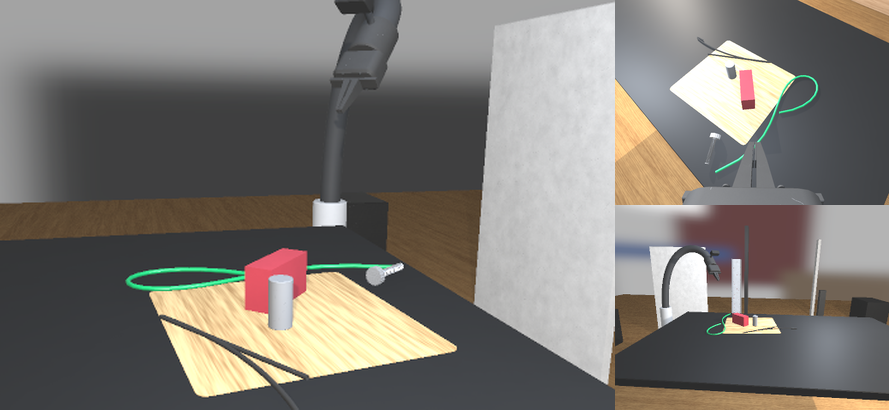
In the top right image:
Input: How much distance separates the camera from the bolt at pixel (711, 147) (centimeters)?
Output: 40.7 cm
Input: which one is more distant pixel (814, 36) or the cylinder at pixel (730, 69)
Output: pixel (814, 36)
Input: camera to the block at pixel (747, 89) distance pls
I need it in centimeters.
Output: 44.2 cm
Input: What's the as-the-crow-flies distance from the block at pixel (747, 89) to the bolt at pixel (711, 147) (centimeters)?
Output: 18.8 cm
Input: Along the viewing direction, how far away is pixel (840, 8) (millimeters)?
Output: 1757 mm
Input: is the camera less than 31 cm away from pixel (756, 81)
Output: no
